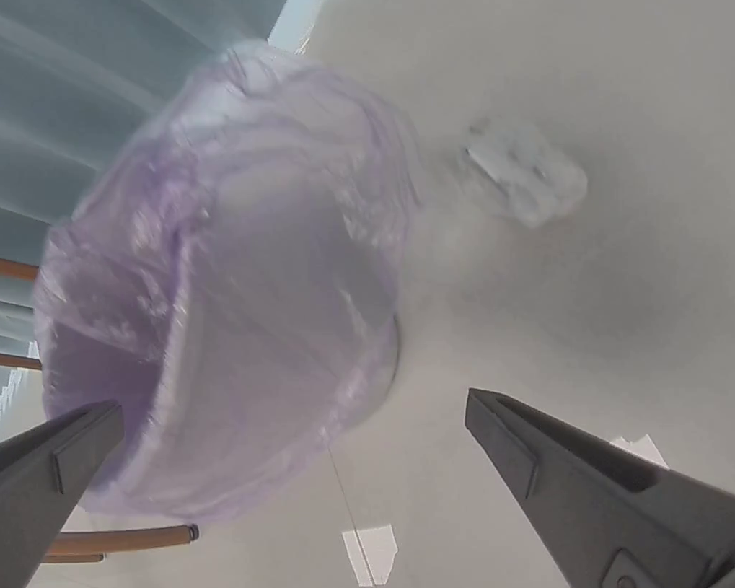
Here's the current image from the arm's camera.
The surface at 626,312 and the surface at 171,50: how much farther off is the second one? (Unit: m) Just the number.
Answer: 0.235
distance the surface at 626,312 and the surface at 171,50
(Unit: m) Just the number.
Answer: 0.695
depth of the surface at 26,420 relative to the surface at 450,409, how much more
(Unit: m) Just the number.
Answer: 0.667
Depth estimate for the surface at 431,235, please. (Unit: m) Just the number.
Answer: 0.338
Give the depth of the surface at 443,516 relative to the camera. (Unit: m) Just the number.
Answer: 0.279
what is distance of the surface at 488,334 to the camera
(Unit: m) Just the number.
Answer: 0.293
